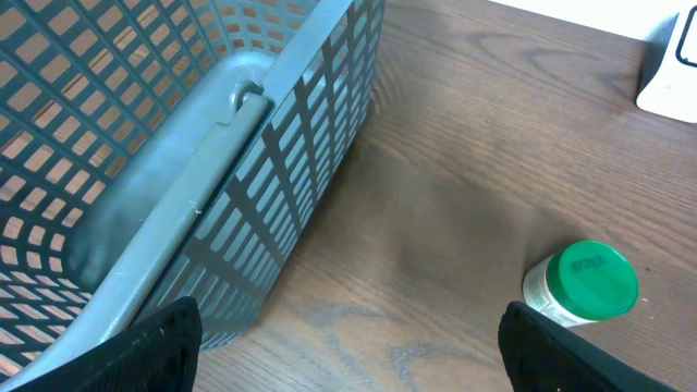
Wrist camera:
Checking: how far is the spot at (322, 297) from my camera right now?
Roughly 38.4 cm.
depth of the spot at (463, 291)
Roughly 38.0 cm.
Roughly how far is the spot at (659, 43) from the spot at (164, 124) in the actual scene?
Roughly 66.4 cm.
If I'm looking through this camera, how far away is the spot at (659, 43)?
Roughly 47.2 cm.
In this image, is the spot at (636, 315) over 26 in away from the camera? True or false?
False.
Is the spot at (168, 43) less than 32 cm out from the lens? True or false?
False.
